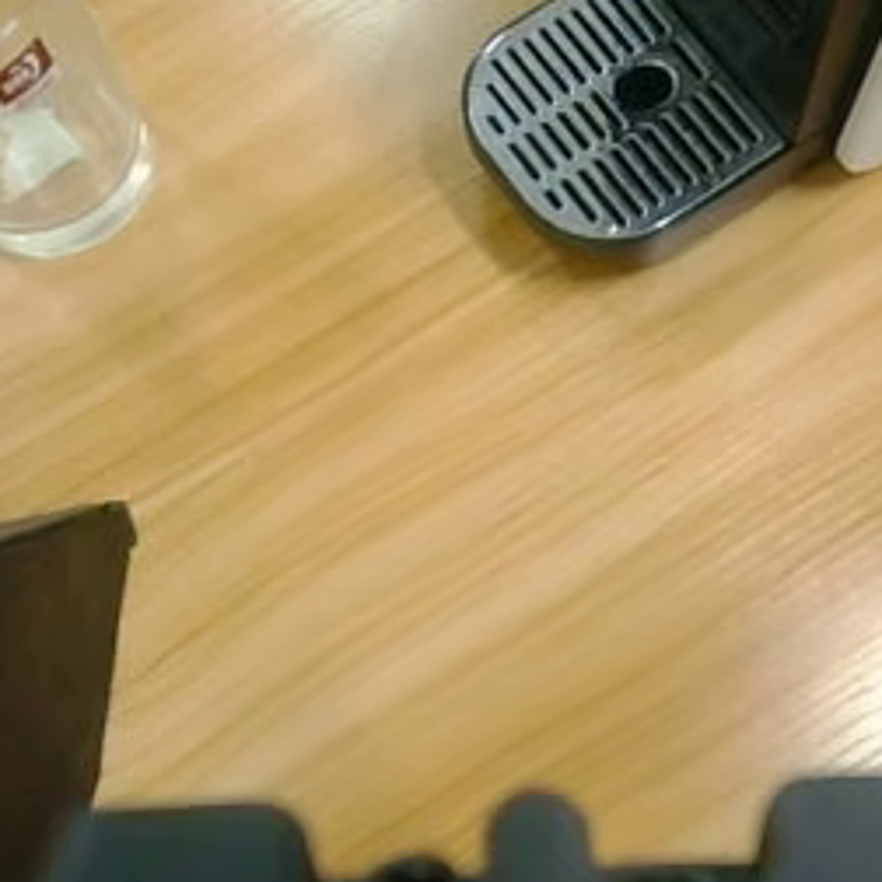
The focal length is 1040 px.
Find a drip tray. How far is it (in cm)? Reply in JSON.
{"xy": [610, 120], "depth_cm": 31.2}
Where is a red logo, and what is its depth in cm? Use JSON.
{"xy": [33, 61], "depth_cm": 26.2}
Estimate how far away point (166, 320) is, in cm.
32.6
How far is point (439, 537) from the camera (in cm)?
30.8
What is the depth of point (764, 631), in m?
0.299
